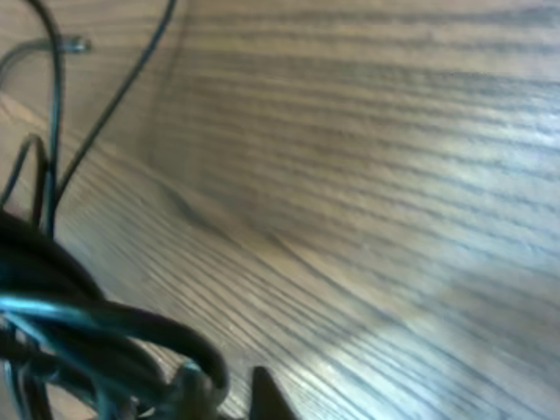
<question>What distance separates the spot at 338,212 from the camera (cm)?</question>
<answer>Roughly 22 cm from the viewpoint.</answer>
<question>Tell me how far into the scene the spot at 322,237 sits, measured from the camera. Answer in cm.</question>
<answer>Maybe 23 cm.</answer>
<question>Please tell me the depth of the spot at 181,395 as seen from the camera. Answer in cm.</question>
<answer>Maybe 8 cm.</answer>
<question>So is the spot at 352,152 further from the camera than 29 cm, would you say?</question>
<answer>No</answer>
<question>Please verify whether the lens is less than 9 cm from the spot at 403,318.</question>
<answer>No</answer>
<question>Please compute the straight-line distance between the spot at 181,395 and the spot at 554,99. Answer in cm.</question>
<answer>Looks like 17 cm.</answer>
